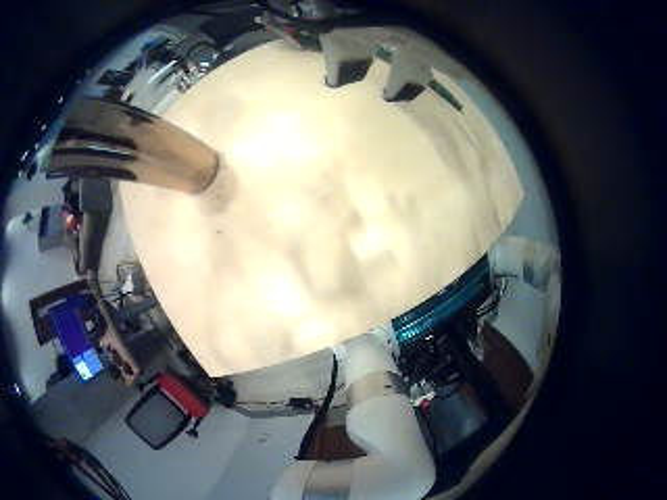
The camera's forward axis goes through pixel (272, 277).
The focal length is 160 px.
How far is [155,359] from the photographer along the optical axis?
1721mm

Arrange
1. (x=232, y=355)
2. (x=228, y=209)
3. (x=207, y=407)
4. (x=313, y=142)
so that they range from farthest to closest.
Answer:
1. (x=207, y=407)
2. (x=232, y=355)
3. (x=228, y=209)
4. (x=313, y=142)

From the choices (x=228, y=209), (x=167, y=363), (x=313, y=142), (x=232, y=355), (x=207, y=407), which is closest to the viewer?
(x=313, y=142)

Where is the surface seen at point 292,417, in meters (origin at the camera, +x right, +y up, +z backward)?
(0.185, -1.473, -1.270)

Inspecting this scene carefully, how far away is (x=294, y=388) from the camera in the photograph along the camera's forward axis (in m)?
1.294

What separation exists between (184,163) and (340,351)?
44.9 centimetres

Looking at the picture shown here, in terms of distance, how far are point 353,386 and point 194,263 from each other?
0.374 metres

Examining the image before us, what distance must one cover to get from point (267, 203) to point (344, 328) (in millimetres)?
257

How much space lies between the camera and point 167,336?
1.775 meters

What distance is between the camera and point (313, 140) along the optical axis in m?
0.198

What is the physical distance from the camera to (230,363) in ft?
1.191

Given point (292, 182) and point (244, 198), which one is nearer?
point (292, 182)

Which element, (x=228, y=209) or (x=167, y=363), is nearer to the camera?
(x=228, y=209)

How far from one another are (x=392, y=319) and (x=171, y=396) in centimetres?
180.7

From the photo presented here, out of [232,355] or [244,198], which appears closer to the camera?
[244,198]

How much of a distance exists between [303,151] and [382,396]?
37.6 centimetres

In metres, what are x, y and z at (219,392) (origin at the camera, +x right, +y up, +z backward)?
(-0.645, -1.352, -1.499)

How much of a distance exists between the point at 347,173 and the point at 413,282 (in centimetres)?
20.8

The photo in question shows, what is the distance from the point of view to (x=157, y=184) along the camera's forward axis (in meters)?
0.180

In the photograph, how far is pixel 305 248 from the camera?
0.247m

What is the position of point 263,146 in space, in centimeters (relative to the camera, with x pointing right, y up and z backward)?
(-2.0, 22.9, -22.1)

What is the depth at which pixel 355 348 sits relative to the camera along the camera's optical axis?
0.841 ft

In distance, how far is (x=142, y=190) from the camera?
0.318 meters
